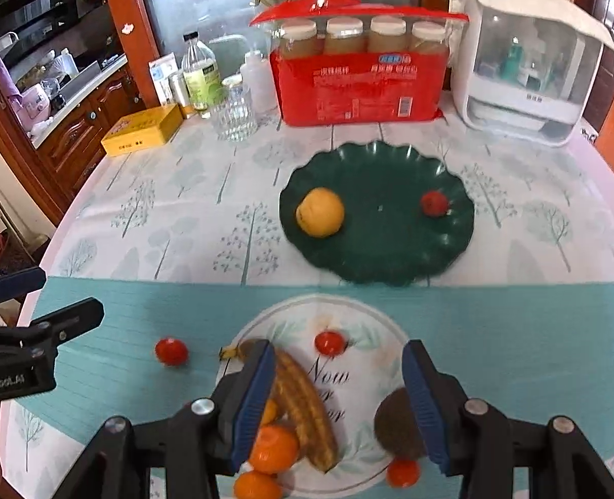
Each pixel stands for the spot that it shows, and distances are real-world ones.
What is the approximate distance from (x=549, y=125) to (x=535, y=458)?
0.617 meters

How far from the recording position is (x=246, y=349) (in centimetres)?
27.8

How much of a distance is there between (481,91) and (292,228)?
394 mm

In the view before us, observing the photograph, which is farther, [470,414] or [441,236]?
[441,236]

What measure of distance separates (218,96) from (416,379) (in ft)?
2.150

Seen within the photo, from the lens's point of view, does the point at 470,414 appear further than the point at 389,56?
No

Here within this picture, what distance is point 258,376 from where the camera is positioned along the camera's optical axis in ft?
0.312

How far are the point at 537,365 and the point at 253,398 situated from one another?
0.307 metres

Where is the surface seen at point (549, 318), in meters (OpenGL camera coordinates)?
(0.276, -0.076, -0.266)

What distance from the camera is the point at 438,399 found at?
0.075m

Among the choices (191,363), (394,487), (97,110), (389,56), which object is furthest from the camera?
(97,110)

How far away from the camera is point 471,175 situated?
41.1cm

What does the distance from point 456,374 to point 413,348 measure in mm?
202

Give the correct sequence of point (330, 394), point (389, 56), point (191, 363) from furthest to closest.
1. point (389, 56)
2. point (191, 363)
3. point (330, 394)

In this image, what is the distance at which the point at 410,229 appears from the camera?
0.357 meters

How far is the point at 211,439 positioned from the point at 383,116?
1.776ft

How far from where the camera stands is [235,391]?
8.5cm

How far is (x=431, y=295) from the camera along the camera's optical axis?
0.310 meters

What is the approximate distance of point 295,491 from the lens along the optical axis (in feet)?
0.696

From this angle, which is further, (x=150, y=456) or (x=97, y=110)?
(x=97, y=110)

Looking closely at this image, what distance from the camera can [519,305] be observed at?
0.284 m

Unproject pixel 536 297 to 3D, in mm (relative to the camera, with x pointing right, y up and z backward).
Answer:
(266, -53, -285)

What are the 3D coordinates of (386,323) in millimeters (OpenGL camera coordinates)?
(80, -75, -299)
